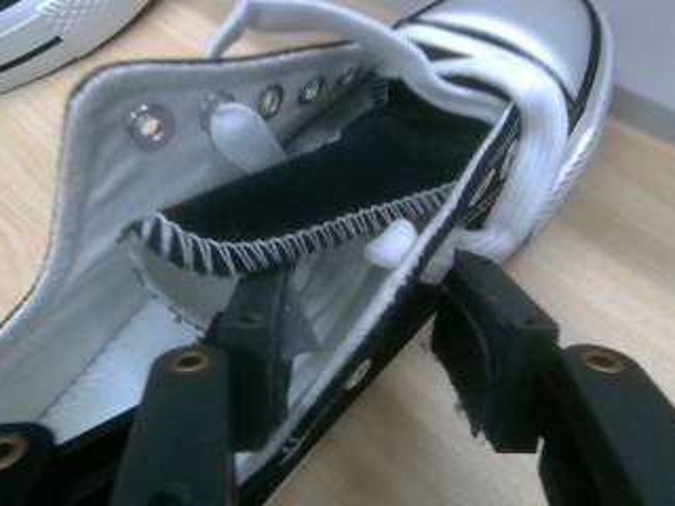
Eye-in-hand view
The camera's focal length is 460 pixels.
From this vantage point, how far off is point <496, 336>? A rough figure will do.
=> 76 millimetres
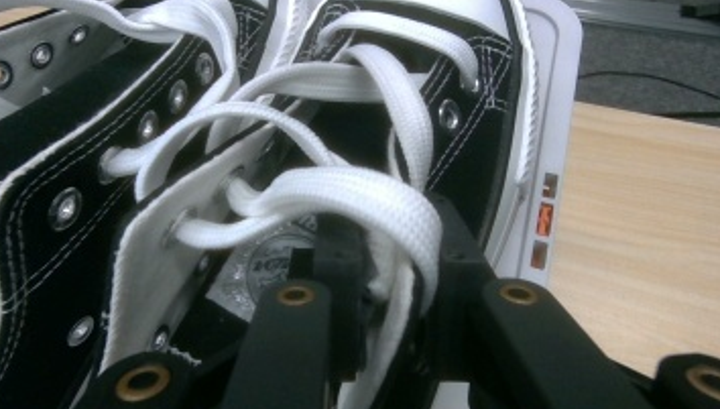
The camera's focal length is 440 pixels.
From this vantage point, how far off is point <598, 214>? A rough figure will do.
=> 337 millimetres
